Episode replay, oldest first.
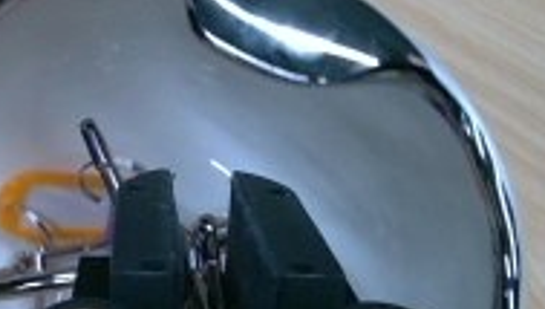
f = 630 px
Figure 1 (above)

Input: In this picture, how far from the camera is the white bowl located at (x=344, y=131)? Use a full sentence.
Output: The white bowl located at (x=344, y=131) sits 14.7 cm from the camera.
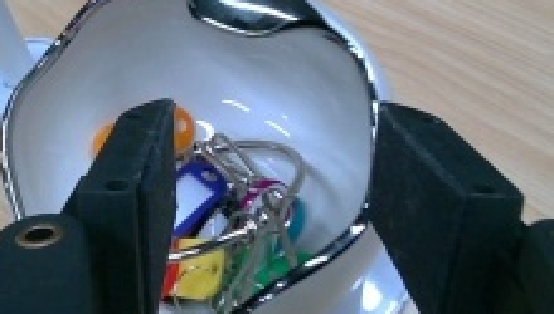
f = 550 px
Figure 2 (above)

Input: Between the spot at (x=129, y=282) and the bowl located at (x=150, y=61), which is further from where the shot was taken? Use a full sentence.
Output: In terms of distance to the camera, between the bowl located at (x=150, y=61) and the spot at (x=129, y=282) the larger belongs to the bowl located at (x=150, y=61).
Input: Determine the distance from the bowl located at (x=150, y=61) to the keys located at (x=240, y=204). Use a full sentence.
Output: A string stretched from the bowl located at (x=150, y=61) to the keys located at (x=240, y=204) would measure 7.5 cm.
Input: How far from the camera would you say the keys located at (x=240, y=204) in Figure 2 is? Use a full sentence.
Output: The keys located at (x=240, y=204) in Figure 2 sits 20.0 cm from the camera.
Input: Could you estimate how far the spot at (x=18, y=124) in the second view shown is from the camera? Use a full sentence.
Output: Looking through the camera, the spot at (x=18, y=124) in the second view shown is about 18.4 cm away.
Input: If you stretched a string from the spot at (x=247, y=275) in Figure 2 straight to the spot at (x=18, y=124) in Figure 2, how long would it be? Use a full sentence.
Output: As the crow flies, the spot at (x=247, y=275) in Figure 2 to the spot at (x=18, y=124) in Figure 2 is 9.5 cm.
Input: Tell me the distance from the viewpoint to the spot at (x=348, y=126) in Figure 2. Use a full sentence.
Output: The camera's distance to the spot at (x=348, y=126) in Figure 2 comes out to 18.9 cm.
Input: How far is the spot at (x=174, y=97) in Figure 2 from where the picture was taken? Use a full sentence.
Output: Seen from the camera, the spot at (x=174, y=97) in Figure 2 lies at a depth of 24.0 cm.
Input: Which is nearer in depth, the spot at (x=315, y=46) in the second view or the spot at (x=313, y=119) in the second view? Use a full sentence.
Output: The spot at (x=315, y=46) in the second view and the spot at (x=313, y=119) in the second view differ in depth, and the closer of them is the spot at (x=315, y=46) in the second view.
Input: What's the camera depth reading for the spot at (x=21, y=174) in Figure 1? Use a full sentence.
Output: From the lens, the spot at (x=21, y=174) in Figure 1 is about 17.0 cm away.
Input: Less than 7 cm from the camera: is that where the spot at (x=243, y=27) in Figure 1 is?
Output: no
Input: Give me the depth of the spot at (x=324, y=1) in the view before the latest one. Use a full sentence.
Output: The distance between the lens and the spot at (x=324, y=1) in the view before the latest one is 11.7 cm.
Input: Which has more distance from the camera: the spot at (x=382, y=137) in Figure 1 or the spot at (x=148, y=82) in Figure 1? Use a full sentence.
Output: Of the spot at (x=148, y=82) in Figure 1 and the spot at (x=382, y=137) in Figure 1, the one sitting further away is the spot at (x=148, y=82) in Figure 1.
